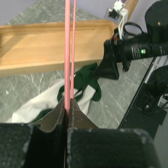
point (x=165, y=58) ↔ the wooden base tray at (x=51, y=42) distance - 55 centimetres
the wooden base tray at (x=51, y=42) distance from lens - 64 centimetres
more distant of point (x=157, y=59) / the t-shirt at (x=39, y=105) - point (x=157, y=59)
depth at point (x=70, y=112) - 10 centimetres
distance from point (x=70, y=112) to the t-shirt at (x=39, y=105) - 35 centimetres
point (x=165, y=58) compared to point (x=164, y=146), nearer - point (x=164, y=146)
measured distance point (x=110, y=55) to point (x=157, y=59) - 46 centimetres
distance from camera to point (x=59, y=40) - 65 centimetres
